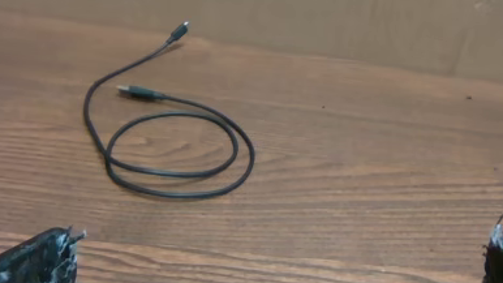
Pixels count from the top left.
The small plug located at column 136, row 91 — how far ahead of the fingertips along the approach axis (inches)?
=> About 13.1 inches
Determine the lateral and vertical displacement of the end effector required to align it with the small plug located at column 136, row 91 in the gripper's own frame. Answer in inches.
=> 6.2 inches left / 4.4 inches down
